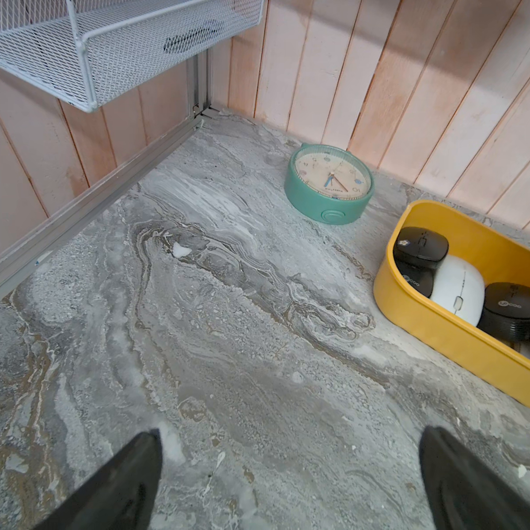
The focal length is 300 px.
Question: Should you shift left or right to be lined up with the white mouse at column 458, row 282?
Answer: right

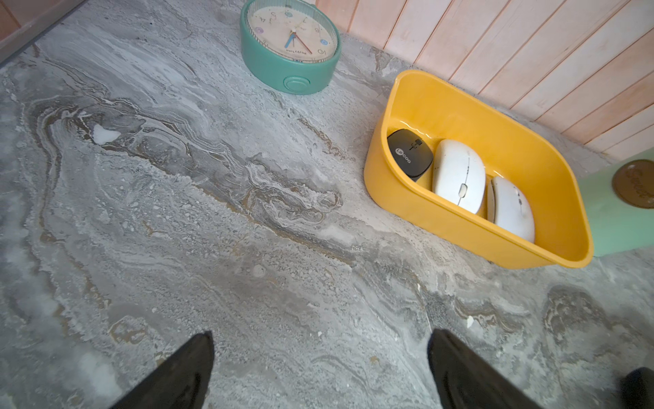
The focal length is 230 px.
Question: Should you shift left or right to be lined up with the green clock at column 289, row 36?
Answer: left

